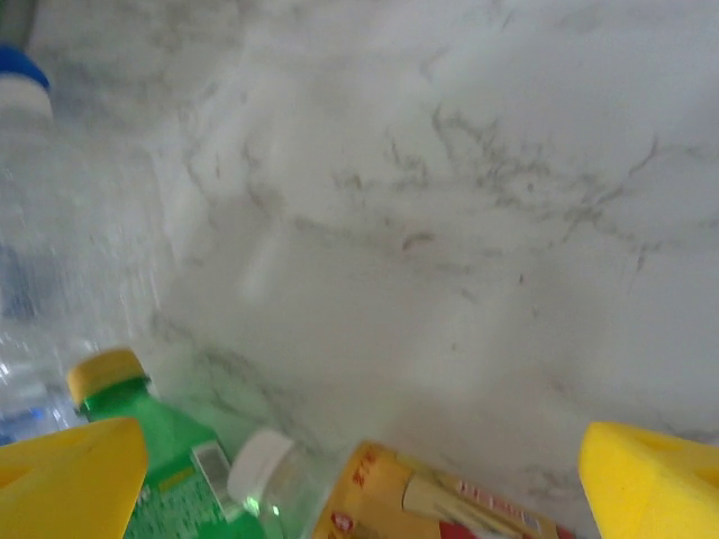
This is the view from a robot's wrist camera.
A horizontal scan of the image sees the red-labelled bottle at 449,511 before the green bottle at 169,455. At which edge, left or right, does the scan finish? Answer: left
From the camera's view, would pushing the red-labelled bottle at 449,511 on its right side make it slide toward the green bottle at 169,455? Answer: yes
